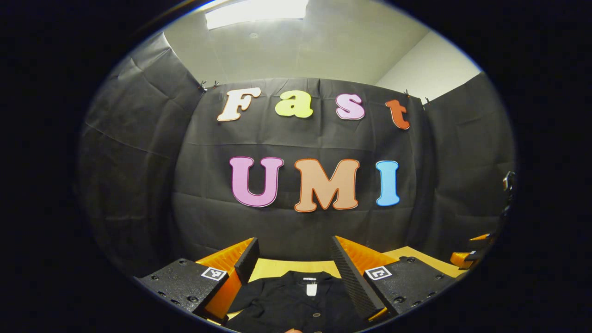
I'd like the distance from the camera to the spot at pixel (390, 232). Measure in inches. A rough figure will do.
25 in.
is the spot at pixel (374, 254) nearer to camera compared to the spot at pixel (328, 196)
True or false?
True.
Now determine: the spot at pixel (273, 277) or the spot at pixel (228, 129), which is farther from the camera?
The spot at pixel (228, 129).
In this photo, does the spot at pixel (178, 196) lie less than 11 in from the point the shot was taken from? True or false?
False.
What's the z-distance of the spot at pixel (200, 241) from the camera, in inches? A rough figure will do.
24 in.
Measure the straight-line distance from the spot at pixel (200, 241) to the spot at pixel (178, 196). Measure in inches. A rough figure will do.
13 in.
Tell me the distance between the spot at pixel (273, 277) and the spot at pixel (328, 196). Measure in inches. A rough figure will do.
20 in.
